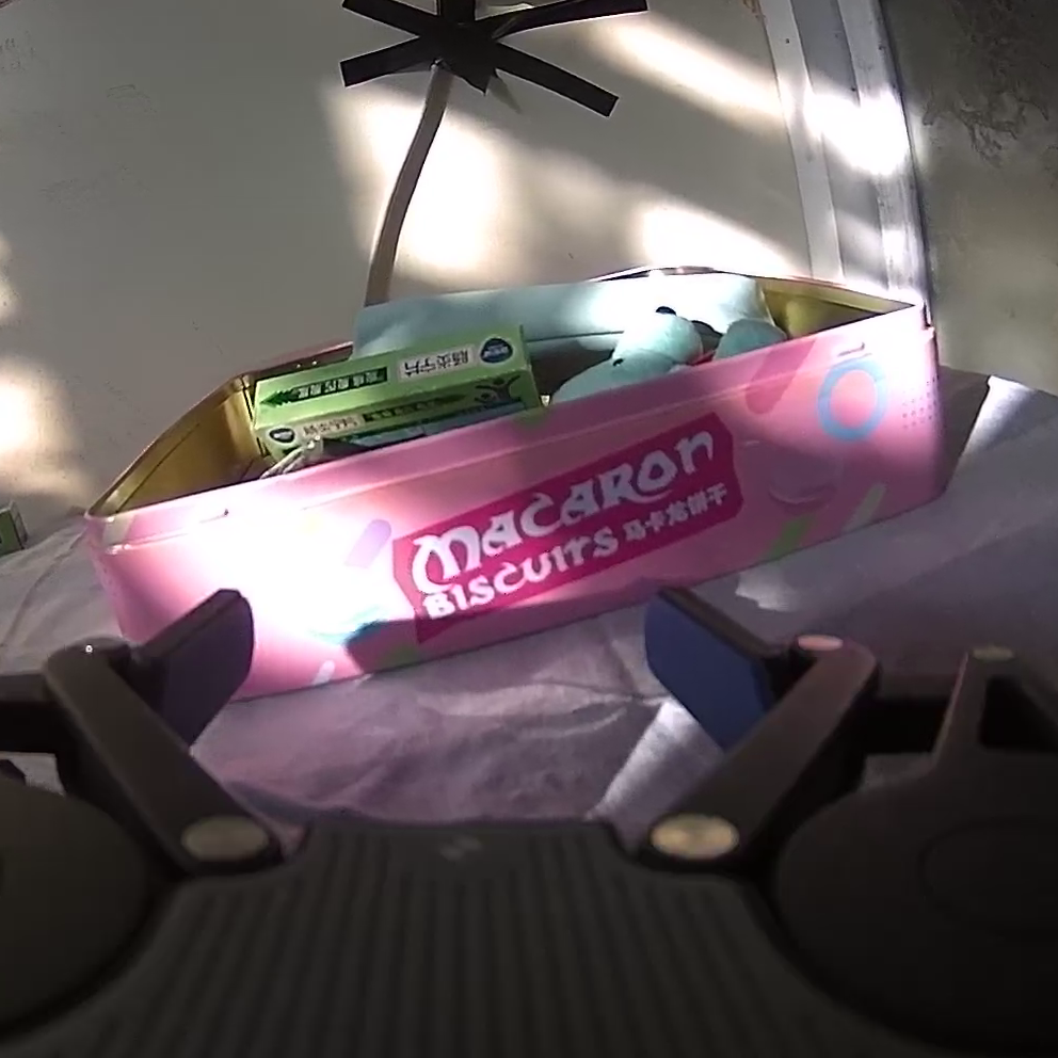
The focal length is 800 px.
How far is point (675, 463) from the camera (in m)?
0.240
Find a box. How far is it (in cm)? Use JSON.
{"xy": [556, 514], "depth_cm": 24.0}
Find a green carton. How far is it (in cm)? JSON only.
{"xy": [426, 389], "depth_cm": 33.9}
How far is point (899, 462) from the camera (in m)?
0.250
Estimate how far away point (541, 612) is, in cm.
24.7
